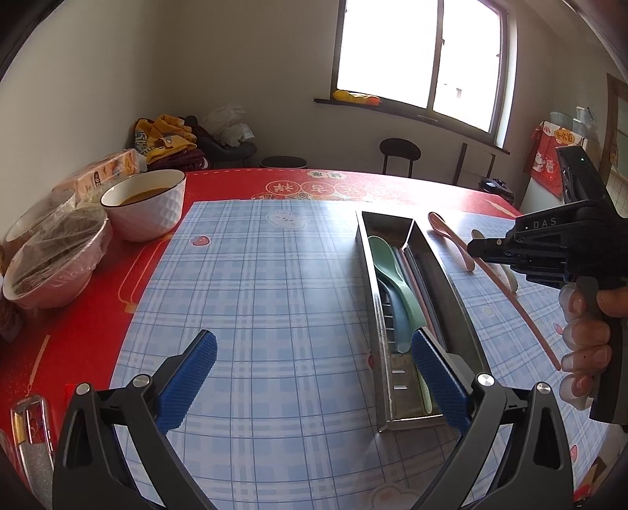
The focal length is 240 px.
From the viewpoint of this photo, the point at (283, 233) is 0.34 meters away.
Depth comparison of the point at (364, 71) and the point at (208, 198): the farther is the point at (364, 71).
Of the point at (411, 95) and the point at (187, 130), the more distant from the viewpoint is the point at (411, 95).
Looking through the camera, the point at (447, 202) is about 0.53 meters away.
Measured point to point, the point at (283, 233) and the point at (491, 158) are 1.88 meters apart.
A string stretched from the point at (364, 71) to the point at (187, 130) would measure 1.06 meters.
